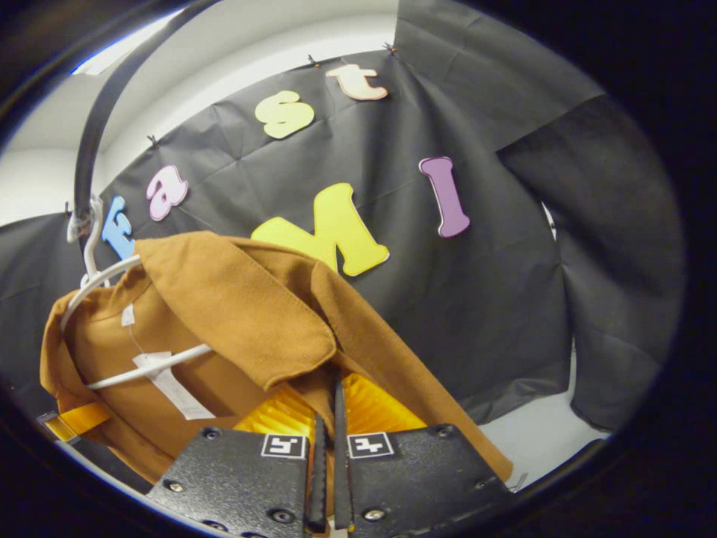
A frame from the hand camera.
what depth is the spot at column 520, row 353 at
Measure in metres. The depth is 0.81 metres.
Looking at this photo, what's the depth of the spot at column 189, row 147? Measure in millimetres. Maybe 612 millimetres.
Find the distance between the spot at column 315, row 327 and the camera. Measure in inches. It's roughly 5 inches from the lens.
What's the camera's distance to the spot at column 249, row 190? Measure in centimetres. The spot at column 249, row 190 sits about 65 centimetres away.
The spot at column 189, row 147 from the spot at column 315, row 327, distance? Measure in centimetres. roughly 94 centimetres
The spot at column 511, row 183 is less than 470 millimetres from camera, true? no
